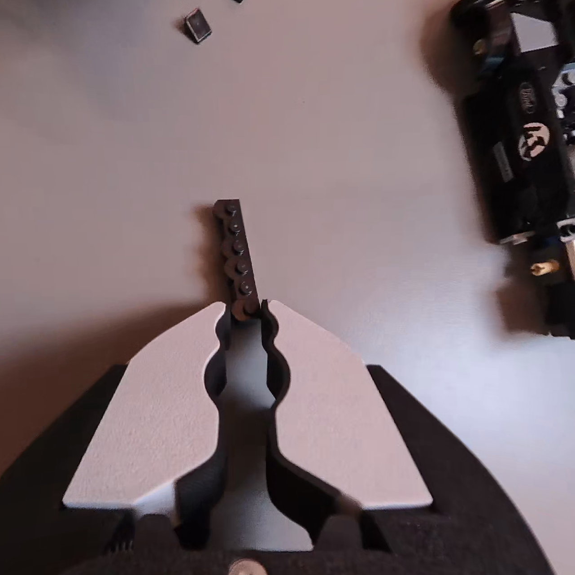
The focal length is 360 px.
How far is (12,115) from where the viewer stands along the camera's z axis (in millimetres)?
140

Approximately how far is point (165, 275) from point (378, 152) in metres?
0.106

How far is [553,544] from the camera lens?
6.27 inches

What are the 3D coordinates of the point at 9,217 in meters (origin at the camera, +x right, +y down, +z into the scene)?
(-0.109, -0.027, 0.134)

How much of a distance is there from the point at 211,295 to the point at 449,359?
10.6 centimetres

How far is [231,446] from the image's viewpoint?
0.451 ft

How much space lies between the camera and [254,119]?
16.1 centimetres

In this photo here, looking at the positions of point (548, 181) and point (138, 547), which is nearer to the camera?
point (138, 547)

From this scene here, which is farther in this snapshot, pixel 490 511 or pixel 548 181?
pixel 548 181

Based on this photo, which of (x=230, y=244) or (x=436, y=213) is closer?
(x=230, y=244)

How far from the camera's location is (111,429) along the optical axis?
0.070 m

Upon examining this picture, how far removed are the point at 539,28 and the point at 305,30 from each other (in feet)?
0.291

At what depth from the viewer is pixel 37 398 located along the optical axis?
0.125m

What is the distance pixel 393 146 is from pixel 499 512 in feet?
0.486

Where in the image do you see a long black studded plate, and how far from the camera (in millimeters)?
[237,257], 143 millimeters

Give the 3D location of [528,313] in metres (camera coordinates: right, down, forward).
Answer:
(0.105, 0.013, 0.174)

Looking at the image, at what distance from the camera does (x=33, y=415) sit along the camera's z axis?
0.124m

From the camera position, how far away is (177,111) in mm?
155
